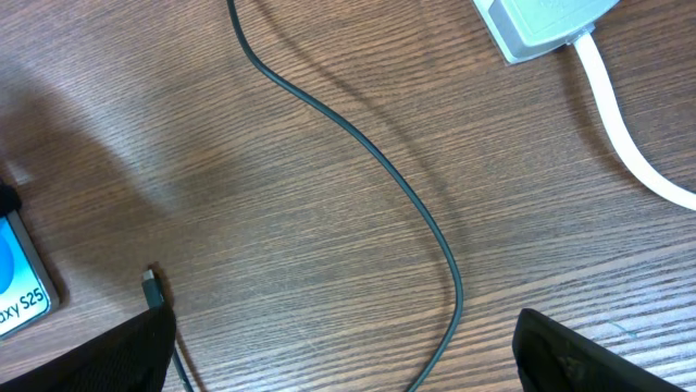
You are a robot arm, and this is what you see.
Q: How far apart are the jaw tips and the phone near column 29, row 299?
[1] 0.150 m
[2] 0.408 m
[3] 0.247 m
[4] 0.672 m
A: [3]
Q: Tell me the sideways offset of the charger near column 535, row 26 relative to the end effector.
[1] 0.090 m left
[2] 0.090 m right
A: [2]
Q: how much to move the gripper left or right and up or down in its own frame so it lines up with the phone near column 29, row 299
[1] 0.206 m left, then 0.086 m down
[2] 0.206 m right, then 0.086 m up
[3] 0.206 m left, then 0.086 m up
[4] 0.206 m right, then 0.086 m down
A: [1]
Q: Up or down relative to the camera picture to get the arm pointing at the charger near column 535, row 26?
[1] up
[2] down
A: [1]
